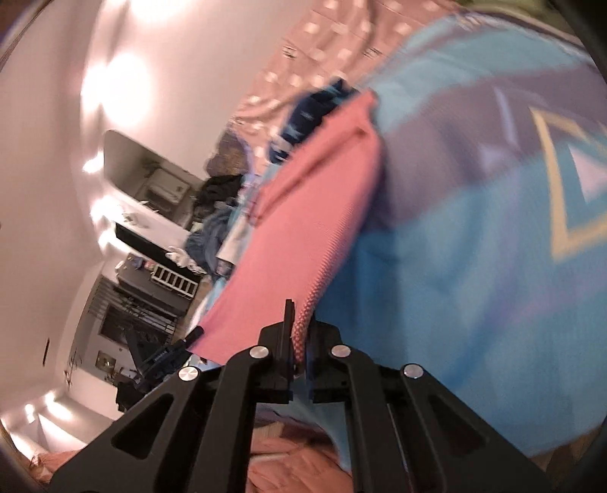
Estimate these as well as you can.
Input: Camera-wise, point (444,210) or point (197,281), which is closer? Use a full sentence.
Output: Between point (444,210) and point (197,281), the lens is nearest to point (444,210).
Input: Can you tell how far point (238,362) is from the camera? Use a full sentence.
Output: From the viewpoint of this photo, point (238,362) is 0.073 m away.
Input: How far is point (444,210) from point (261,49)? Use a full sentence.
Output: A straight line from point (444,210) to point (261,49) would be 1.519 m long.
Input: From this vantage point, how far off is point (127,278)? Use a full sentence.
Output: The estimated depth of point (127,278) from the camera is 3.656 m.
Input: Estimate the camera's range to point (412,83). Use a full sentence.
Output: From the viewpoint of this photo, point (412,83) is 0.290 m away.
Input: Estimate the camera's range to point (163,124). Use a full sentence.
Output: From the viewpoint of this photo, point (163,124) is 1.604 m away.
